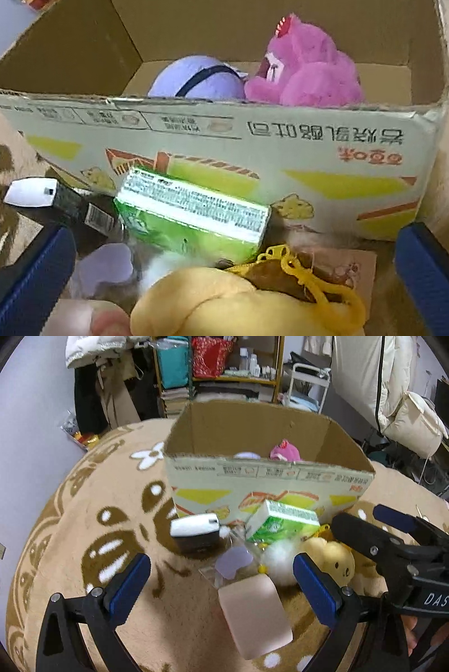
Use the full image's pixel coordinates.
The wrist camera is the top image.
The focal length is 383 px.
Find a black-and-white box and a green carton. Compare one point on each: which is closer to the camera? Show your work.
Black-and-white box: pixel (54, 197), depth ≈ 20.0 cm
Green carton: pixel (193, 209), depth ≈ 17.9 cm
Comparison: 17.9 < 20.0
Closer: green carton
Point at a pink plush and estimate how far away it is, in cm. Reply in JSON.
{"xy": [306, 69], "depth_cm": 22.8}
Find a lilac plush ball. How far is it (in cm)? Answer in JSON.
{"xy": [196, 84], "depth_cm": 24.2}
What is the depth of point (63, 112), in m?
0.177
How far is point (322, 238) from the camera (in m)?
0.207
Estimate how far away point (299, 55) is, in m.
0.237
